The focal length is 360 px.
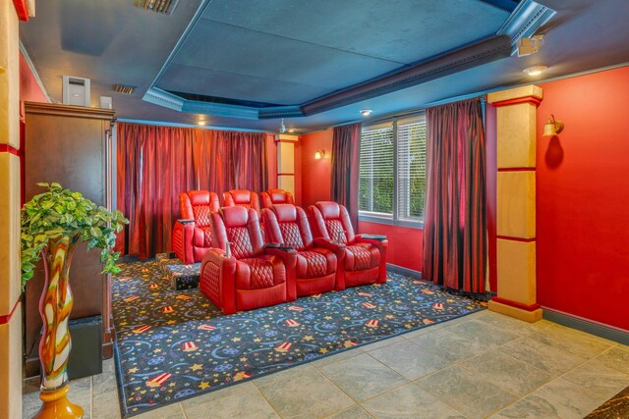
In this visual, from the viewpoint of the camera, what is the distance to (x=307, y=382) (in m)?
2.49

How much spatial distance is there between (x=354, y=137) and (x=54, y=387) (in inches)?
209

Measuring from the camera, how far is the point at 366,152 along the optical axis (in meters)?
6.28

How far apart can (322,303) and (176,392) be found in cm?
205

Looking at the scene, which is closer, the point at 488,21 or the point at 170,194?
the point at 488,21

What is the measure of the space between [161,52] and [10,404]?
270 centimetres

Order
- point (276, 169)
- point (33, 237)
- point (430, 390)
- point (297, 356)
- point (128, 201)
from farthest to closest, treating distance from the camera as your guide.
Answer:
point (276, 169) → point (128, 201) → point (297, 356) → point (430, 390) → point (33, 237)

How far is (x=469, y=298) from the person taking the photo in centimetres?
432

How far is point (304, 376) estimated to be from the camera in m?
2.57

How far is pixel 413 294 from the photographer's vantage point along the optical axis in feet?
14.5

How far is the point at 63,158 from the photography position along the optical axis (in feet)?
8.43

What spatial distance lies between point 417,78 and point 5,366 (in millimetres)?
3926

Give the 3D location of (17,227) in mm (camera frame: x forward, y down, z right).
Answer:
(1422, 70, -1170)

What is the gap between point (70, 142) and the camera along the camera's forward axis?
2.59 metres

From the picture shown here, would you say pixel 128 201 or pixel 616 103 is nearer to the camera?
pixel 616 103

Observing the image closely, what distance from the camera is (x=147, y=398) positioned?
229 centimetres

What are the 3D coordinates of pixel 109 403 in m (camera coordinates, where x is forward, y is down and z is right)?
(2.26, 1.22, -1.28)

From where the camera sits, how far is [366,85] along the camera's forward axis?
4.52 metres

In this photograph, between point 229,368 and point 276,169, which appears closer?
point 229,368

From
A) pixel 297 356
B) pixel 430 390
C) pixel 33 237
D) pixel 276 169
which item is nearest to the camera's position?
pixel 33 237

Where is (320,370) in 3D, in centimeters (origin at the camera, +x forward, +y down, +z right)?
(265, 118, 5)

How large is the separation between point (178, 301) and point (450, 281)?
334cm

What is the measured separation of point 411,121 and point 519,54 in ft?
8.79
